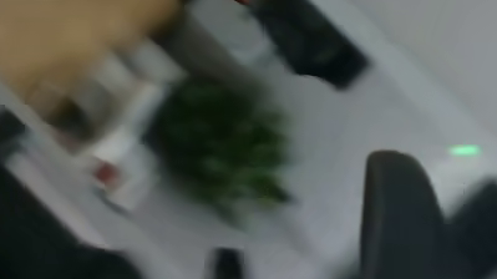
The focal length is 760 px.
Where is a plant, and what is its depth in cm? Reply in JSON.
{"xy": [222, 143], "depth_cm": 438.7}
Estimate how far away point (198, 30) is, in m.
4.399
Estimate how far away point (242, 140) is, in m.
4.364
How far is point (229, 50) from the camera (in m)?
4.359
